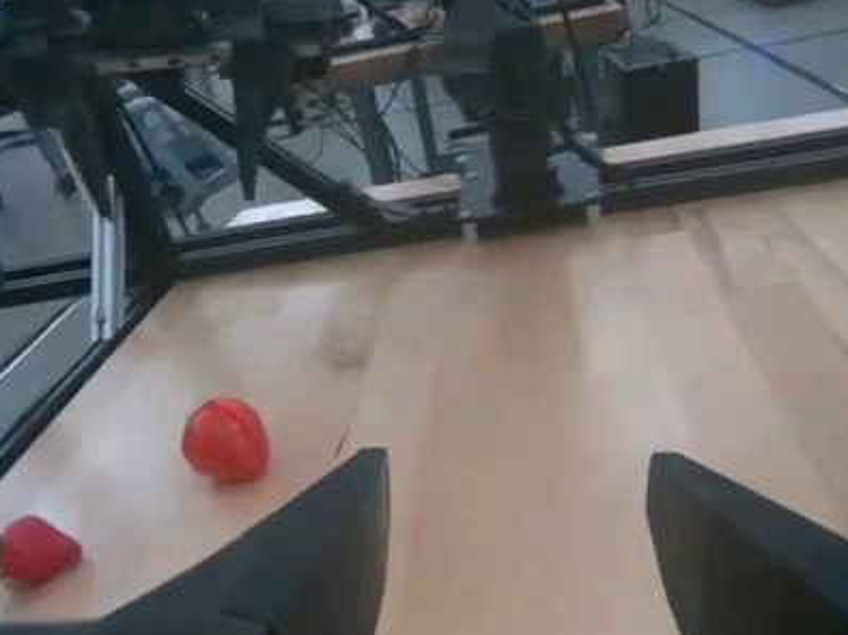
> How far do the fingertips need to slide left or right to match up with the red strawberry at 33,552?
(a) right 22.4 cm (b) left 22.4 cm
b
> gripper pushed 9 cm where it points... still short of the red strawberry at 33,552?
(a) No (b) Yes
b
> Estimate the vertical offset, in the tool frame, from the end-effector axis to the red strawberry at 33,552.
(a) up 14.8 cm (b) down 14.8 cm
b
